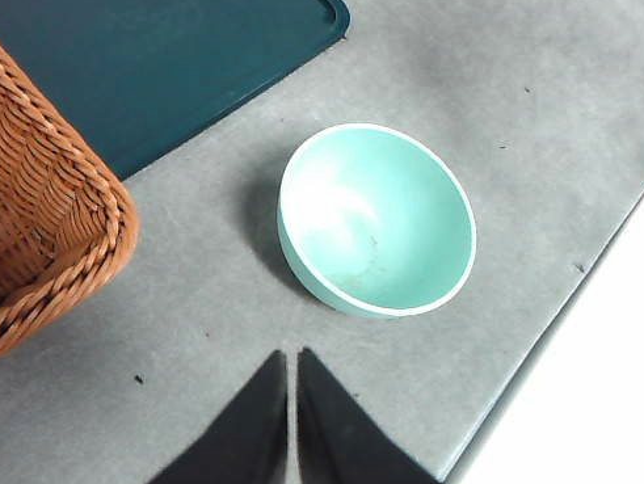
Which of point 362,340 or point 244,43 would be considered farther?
point 244,43

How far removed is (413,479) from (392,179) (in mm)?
316

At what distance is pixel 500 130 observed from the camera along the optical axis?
48.3 cm

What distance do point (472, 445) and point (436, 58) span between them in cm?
30.1

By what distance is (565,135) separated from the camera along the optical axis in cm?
50.6

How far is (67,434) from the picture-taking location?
28.9 centimetres

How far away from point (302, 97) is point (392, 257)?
0.443 feet

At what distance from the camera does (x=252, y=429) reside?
8.9 centimetres

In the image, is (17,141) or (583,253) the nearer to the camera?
(17,141)

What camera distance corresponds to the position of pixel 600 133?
20.56 inches

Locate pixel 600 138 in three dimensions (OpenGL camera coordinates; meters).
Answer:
(0.236, 0.089, -0.519)

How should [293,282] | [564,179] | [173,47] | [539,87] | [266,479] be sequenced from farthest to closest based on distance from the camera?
[539,87] > [564,179] > [173,47] > [293,282] > [266,479]

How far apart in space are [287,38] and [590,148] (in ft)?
0.883

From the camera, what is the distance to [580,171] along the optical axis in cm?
49.4

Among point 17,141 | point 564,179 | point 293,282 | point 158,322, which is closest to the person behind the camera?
point 17,141

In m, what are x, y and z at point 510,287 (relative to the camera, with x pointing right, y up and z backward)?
(0.130, -0.032, -0.421)

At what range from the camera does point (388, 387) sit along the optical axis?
0.359m

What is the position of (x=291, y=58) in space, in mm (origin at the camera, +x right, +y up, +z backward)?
(-22, 135, -432)

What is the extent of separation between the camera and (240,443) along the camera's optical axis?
85 mm

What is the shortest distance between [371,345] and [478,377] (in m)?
0.072

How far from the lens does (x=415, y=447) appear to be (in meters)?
0.349

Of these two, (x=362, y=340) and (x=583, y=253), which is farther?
(x=583, y=253)

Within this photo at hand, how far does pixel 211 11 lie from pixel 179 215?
0.169 m
